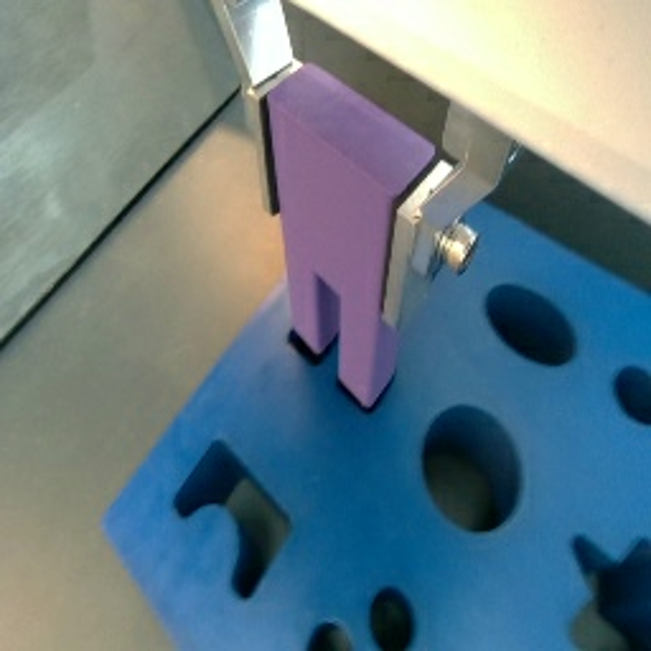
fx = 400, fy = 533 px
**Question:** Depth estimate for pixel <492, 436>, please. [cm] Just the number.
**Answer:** 18.8

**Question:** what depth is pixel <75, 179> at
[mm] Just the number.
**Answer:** 314

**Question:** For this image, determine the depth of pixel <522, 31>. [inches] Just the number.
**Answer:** 2.5

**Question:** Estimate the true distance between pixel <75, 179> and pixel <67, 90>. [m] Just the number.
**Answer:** 0.054

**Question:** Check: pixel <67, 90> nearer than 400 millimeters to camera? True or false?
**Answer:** True.

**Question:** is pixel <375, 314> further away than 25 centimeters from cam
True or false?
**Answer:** False.

